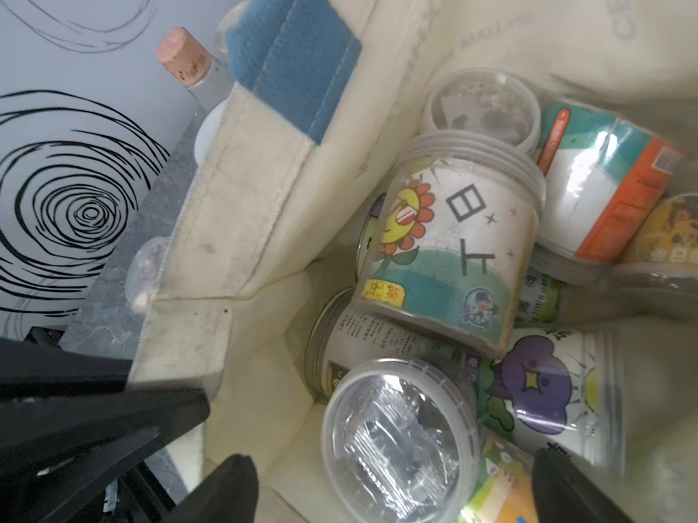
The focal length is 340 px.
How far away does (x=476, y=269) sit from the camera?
146 mm

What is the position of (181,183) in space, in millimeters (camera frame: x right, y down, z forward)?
(-239, -105, 542)

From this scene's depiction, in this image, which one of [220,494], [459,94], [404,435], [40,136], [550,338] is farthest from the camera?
[40,136]

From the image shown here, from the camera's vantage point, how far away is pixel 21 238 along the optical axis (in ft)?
1.806

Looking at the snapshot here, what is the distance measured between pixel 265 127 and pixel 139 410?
3.73 inches

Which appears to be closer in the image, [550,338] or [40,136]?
[550,338]

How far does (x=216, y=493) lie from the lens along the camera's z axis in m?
0.081

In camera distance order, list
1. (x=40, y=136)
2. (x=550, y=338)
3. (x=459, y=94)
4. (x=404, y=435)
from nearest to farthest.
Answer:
1. (x=404, y=435)
2. (x=550, y=338)
3. (x=459, y=94)
4. (x=40, y=136)

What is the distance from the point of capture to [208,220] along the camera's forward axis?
0.124 metres

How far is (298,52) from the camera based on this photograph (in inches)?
4.77

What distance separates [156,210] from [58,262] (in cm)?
18.2

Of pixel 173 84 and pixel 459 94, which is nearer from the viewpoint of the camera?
pixel 459 94

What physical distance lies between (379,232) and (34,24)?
1.879 feet

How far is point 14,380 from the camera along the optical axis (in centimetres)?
10.8

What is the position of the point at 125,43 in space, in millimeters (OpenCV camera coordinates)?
(-319, -295, 558)

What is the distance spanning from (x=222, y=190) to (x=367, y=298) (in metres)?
0.075

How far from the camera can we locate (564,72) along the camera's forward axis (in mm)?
189

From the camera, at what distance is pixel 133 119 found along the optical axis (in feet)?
1.957

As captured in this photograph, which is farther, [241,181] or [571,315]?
[571,315]

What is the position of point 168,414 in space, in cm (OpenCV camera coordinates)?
(-6.0, 4.8, 12.3)

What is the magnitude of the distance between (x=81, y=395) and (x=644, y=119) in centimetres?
27.9

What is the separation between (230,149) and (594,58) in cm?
19.0

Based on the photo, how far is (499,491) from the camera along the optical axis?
132 mm
